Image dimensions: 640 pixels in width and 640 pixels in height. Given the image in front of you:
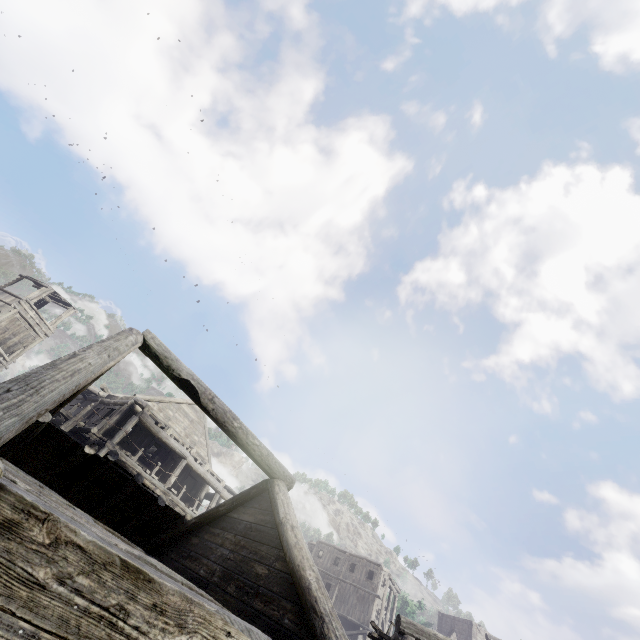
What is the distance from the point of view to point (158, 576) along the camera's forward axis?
2176mm

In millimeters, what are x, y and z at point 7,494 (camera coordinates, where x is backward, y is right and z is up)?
(-1813, -1771, -989)

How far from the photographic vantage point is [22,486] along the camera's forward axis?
341cm

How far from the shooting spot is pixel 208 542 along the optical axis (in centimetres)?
740

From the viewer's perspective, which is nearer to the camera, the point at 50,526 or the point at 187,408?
the point at 50,526

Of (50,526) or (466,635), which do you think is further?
(466,635)

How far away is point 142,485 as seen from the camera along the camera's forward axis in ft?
26.8

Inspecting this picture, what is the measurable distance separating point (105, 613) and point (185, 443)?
73.7 feet

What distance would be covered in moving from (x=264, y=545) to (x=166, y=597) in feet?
15.7

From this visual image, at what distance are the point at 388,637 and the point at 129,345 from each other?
37.1 feet

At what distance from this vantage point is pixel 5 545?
1.75 metres

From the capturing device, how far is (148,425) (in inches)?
770

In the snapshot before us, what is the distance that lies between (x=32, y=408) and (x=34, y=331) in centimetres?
2673

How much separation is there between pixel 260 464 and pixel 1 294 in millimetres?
25270

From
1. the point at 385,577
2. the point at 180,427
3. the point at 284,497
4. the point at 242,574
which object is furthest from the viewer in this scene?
the point at 385,577

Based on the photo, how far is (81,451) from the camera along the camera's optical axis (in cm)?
742

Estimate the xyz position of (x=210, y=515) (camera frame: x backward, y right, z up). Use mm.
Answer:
(-8031, -2748, -4907)

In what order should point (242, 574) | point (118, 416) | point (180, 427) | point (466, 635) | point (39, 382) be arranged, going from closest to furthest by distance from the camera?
point (39, 382) < point (242, 574) < point (118, 416) < point (180, 427) < point (466, 635)

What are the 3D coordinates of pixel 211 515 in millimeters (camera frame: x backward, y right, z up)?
(-8016, -2718, -4897)

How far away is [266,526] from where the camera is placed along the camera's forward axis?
661 cm

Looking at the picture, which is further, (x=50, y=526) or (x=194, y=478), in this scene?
(x=194, y=478)

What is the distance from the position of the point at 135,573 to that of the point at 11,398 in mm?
1717

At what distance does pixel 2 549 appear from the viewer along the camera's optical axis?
1734mm
